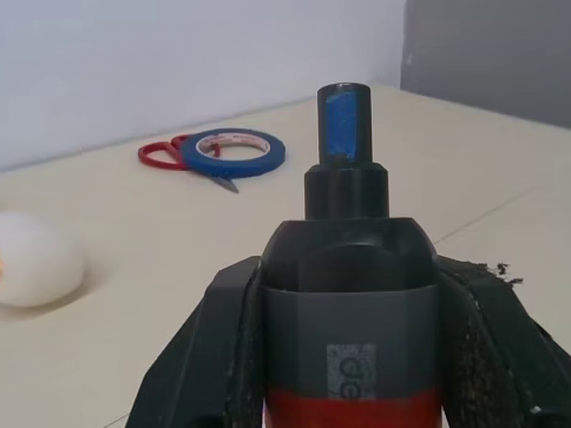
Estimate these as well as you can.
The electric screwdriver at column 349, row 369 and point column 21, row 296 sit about 25.9 centimeters from each other.
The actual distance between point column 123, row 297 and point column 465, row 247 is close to 23.4 centimeters.
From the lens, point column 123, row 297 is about 28.7 centimeters away.
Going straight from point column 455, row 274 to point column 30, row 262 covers 26.2 centimeters.
